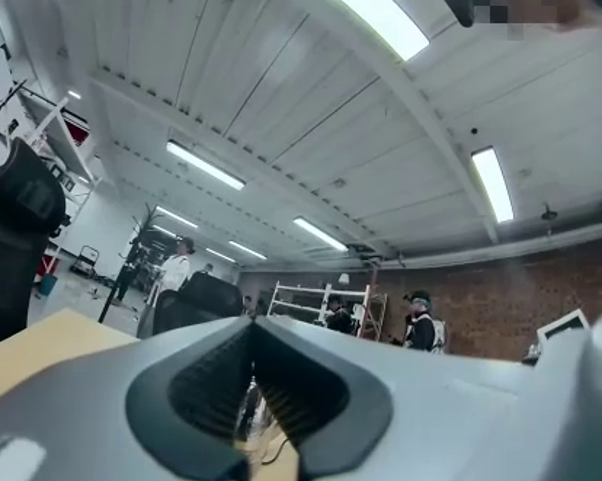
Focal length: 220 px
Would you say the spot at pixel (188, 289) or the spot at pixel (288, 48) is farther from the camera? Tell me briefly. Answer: the spot at pixel (288, 48)
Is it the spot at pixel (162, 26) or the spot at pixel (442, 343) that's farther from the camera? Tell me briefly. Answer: That's the spot at pixel (442, 343).
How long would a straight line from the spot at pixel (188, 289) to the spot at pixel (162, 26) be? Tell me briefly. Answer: It's about 167cm.
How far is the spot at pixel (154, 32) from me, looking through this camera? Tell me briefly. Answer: I'd estimate 90cm.
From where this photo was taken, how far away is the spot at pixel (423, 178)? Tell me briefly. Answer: Around 180cm.
